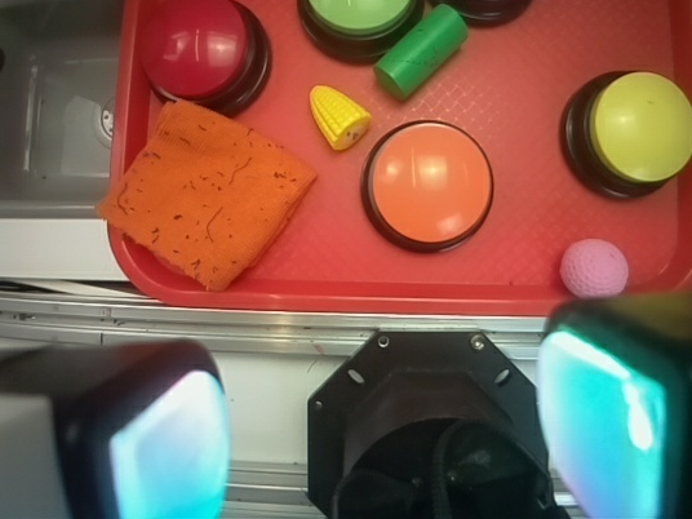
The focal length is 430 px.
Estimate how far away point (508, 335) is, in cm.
27.8
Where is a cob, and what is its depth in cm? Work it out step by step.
Pixel: (340, 116)
Endpoints: (311, 91), (359, 140)
Size in the image = sqrt((359 - 311)^2 + (140 - 91)^2) = 69 px
True size ≈ 4.3 cm
Depth = focal length * true size / size in the image = 430 * 4.3 / 69 = 26.8 cm
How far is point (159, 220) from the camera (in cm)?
25.9
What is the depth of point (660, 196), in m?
0.289
